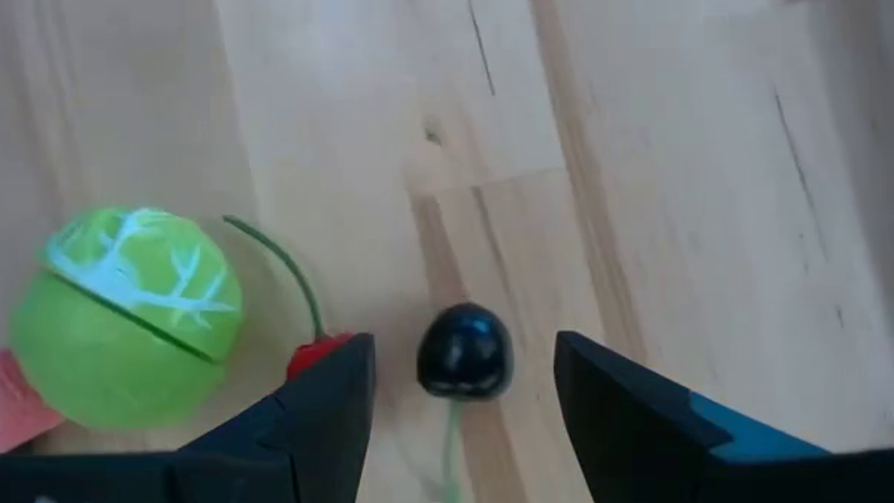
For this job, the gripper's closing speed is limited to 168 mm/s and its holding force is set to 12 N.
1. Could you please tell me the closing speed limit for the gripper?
The gripper's closing speed is limited to 168 mm/s.
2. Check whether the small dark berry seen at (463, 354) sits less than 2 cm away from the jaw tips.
Yes.
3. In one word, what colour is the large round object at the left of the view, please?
Green
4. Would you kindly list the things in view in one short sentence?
There is a round green object with a dark line across it, a red cherry-like item with a green stem, a shiny dark ball with a pale green stem, part of a pinkish-red object, and two dark gripper fingers.
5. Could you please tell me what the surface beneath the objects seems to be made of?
Light-coloured wood
